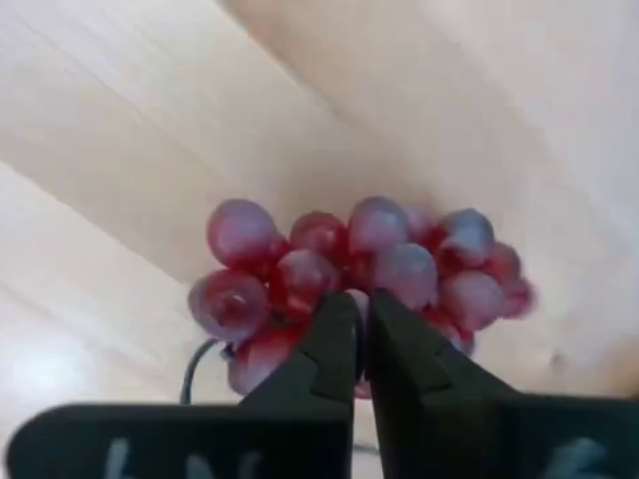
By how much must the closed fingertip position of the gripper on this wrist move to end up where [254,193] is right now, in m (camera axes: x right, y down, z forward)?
(-0.032, -0.035, 0.050)

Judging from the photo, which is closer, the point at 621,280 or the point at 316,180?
the point at 316,180

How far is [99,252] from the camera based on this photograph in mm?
163

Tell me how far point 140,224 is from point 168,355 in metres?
0.06

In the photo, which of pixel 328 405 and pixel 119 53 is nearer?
pixel 328 405

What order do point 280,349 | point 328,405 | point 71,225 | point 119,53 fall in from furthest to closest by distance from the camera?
point 71,225 → point 119,53 → point 280,349 → point 328,405

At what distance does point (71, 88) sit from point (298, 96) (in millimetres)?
75

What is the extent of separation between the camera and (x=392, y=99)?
150 millimetres

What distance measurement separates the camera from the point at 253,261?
123 mm

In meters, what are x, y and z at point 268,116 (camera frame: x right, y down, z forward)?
(-0.018, -0.042, 0.149)

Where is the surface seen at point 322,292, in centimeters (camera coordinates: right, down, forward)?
(0.1, 1.4, 11.6)

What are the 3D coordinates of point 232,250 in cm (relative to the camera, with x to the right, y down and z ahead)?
(-2.5, 0.3, 12.2)

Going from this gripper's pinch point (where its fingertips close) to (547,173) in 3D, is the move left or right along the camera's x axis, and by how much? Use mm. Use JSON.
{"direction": "right", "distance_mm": 79}

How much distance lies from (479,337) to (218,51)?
0.16 metres

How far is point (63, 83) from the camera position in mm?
138

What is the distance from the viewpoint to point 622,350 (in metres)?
0.21

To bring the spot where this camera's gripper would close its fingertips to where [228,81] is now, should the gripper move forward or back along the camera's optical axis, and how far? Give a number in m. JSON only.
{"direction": "forward", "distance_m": 0.034}

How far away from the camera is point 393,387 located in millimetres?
73

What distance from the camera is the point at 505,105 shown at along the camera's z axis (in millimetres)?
155

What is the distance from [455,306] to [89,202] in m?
0.13

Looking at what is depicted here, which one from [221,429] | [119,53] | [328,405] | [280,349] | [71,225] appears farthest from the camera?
[71,225]

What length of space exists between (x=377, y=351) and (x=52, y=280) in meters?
0.14

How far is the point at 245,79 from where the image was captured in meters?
0.14

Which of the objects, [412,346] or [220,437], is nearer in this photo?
[220,437]

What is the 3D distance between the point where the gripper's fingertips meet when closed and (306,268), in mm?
17

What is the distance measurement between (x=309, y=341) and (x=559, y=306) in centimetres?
15.9

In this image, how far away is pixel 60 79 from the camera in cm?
13.8
